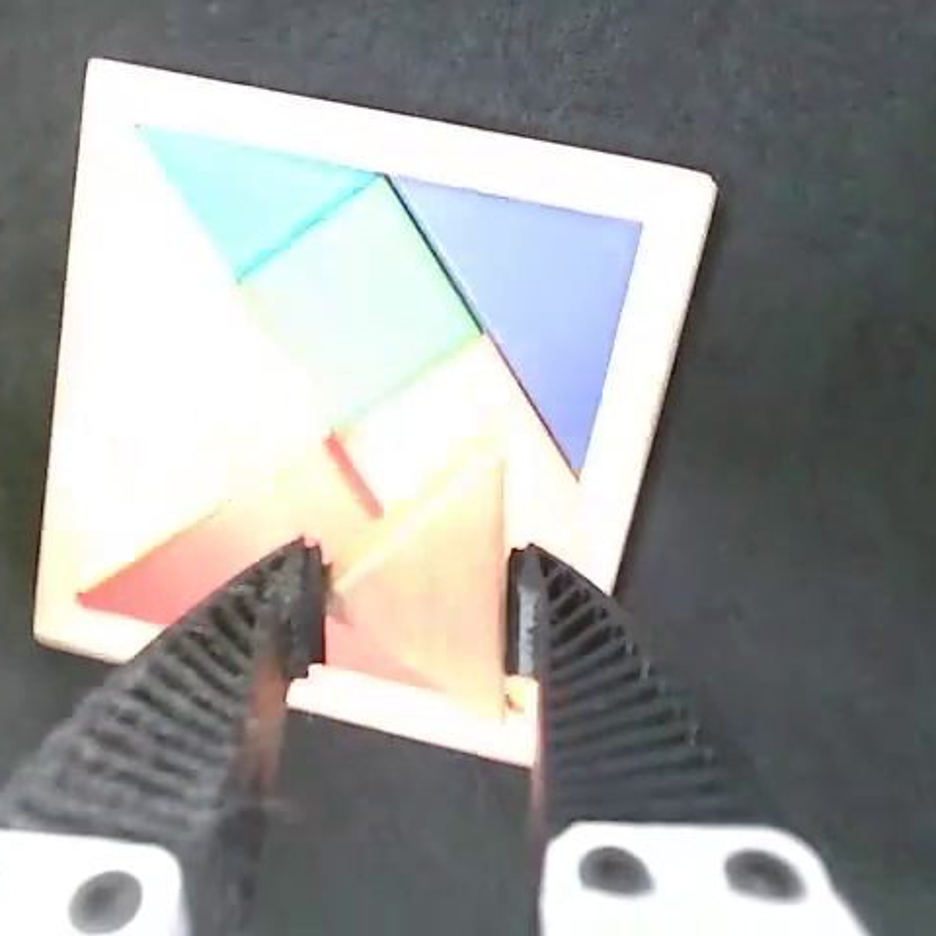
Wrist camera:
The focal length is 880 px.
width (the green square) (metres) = 0.036
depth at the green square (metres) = 0.178
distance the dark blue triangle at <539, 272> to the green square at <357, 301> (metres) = 0.036
